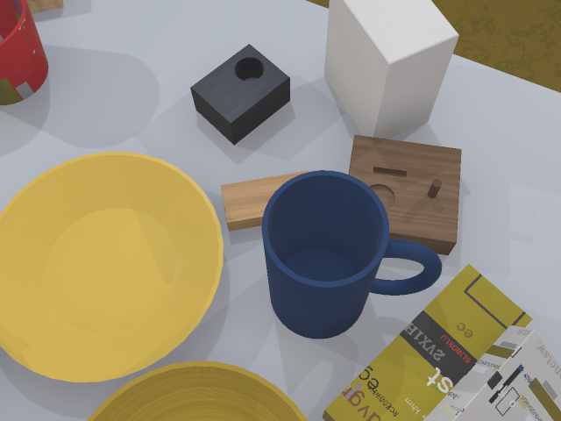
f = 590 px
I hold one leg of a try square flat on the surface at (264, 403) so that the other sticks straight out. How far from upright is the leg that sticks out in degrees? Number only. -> 61
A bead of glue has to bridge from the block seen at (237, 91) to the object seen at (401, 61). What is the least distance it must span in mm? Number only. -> 36
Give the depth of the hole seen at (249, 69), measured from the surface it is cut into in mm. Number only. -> 15
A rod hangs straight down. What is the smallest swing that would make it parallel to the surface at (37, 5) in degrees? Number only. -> 0
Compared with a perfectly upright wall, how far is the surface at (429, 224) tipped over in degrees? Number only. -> 90
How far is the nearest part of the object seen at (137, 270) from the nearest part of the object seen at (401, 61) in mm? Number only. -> 130
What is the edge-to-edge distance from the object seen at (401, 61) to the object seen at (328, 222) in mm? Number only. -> 89
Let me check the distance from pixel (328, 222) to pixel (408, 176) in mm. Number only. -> 80
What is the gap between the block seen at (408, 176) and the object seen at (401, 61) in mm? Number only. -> 5
